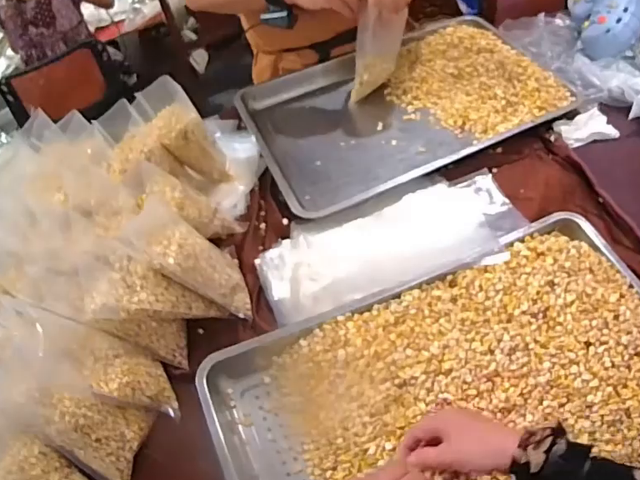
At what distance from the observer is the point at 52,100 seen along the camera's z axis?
1.932 meters

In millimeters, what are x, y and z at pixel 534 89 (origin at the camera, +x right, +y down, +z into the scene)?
(401, -282, 877)

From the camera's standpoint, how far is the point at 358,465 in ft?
1.859

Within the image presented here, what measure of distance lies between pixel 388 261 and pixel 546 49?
0.695 m

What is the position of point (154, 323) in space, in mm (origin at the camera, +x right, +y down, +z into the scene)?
(-233, 121, 689)

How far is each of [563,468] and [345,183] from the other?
0.585 metres

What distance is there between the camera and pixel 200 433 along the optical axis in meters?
0.640

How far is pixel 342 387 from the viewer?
608mm

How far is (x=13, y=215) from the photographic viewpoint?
2.269 ft

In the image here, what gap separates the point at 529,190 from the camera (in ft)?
2.592

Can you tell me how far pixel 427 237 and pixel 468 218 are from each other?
78mm

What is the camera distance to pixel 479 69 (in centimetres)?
95.5

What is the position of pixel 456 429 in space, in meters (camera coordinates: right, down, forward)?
(0.114, 0.173, 0.427)

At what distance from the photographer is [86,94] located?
184.2 cm

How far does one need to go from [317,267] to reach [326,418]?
21.4 cm

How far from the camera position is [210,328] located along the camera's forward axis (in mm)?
750
